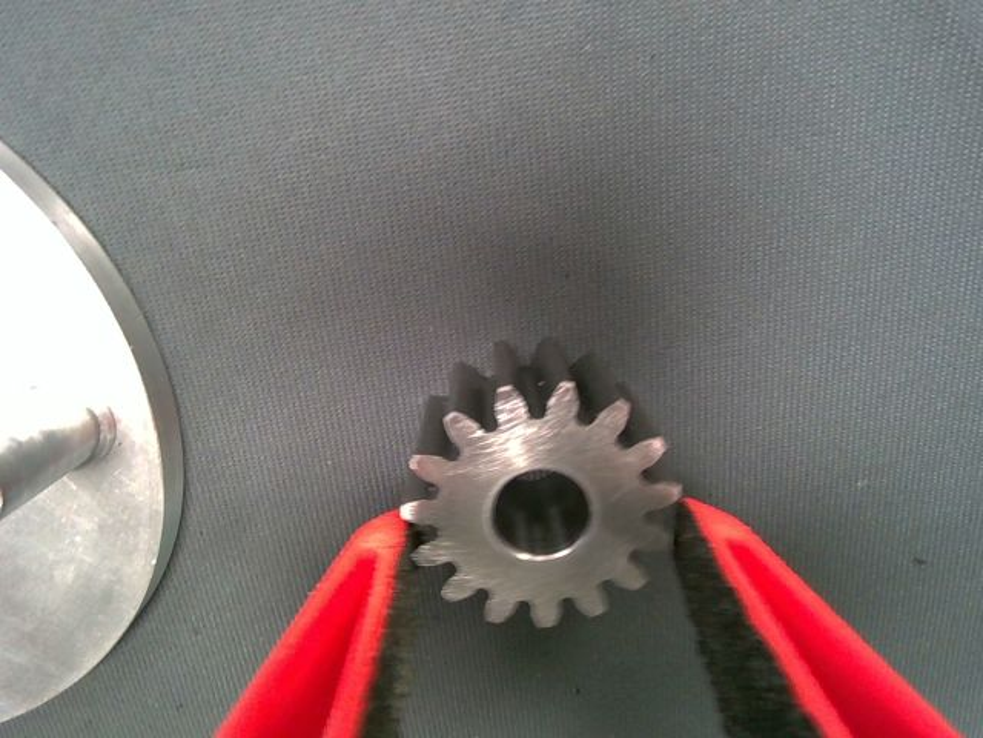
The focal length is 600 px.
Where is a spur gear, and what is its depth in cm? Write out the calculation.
Location: (544, 503)
Edges: (432, 565), (632, 414)
Apparent size = √((632 − 432)² + (565 − 414)²) = 251 px
True size ≈ 3.6 cm
Depth = focal length × true size / apparent size = 600 × 3.6 / 251 = 8.6 cm
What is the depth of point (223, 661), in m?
0.125
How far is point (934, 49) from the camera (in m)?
0.091
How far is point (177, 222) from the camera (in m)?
0.096
